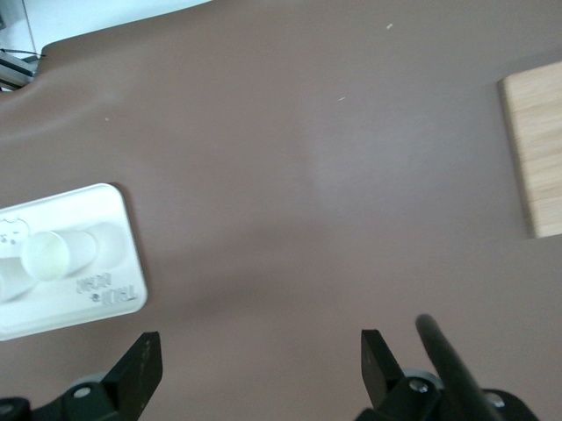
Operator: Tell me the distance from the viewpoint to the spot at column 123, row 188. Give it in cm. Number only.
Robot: 55.9
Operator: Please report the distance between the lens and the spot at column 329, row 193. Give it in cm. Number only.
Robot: 52.8
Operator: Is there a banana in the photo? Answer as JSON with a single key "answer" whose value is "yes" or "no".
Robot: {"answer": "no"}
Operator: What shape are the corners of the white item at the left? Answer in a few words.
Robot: Rounded
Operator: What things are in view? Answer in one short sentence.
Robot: A white tray with white cups on it, part of a light wooden board, and black gripper parts are in view over a brown surface.
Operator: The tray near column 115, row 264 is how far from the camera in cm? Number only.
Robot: 56.8
